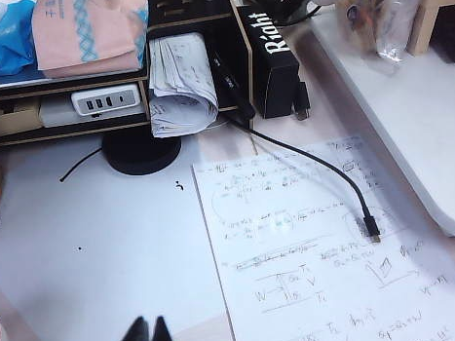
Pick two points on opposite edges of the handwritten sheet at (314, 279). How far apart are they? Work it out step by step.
True span ≈ 21.3 cm
Edge pixels: (225, 295), (449, 256)
Span in the image = √((449 − 225)² + (295 − 256)²) = 227 px
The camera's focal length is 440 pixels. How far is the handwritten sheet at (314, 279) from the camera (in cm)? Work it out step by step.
Distance from the camera = focal length × true span ÷ span in the image = 440 × 21.3 ÷ 227 = 41.3 cm
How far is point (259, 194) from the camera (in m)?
0.496
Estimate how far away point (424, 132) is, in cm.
46.2
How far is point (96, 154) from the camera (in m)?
0.569
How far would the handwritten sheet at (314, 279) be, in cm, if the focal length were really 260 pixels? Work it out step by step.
Distance from the camera = focal length × true span ÷ span in the image = 260 × 21.3 ÷ 227 = 24.4 cm
